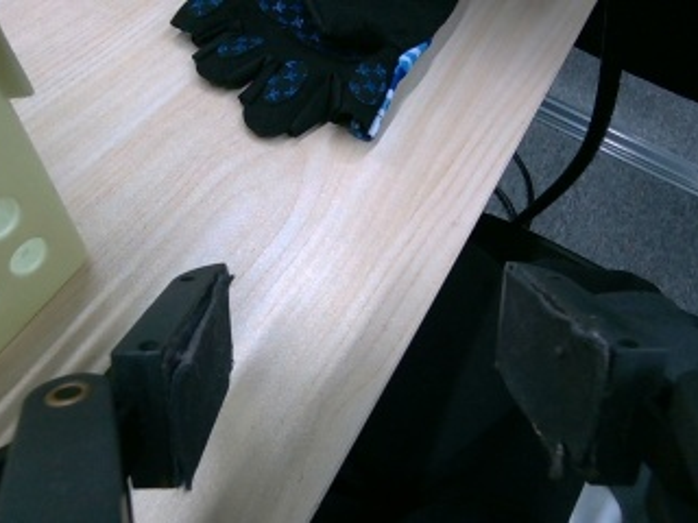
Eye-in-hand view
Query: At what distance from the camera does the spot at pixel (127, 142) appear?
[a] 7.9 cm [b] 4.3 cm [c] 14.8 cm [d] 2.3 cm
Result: c
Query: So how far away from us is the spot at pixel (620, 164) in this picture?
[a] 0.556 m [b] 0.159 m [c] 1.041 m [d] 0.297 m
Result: c
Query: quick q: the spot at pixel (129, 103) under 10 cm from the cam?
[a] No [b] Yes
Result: a
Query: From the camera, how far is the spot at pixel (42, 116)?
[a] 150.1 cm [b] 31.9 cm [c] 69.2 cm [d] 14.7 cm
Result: d
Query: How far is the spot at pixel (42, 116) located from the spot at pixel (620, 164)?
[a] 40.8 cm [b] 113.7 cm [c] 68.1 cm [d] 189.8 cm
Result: b
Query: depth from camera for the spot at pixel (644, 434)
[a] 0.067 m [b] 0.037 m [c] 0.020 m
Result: a
